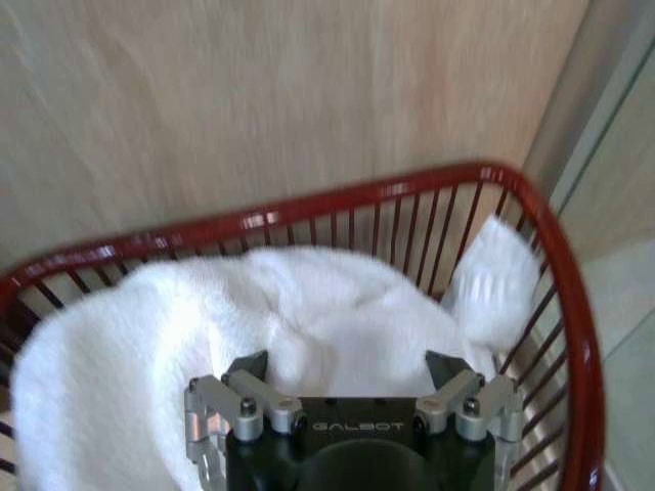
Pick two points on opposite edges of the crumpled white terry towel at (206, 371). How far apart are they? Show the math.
True size ~ 34.5 cm
Edges: (11, 399), (523, 328)
Size in pixels = sqrt((523 - 11)**2 + (399 - 328)**2) = 517 px
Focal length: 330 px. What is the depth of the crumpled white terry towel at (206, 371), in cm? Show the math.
Depth = focal length * true size / size in pixels = 330 * 34.5 / 517 = 22.0 cm
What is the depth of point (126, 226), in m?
0.263
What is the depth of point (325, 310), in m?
0.246
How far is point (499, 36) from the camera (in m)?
0.243
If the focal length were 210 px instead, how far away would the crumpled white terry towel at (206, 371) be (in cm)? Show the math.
Depth = focal length * true size / size in pixels = 210 * 34.5 / 517 = 14.0 cm
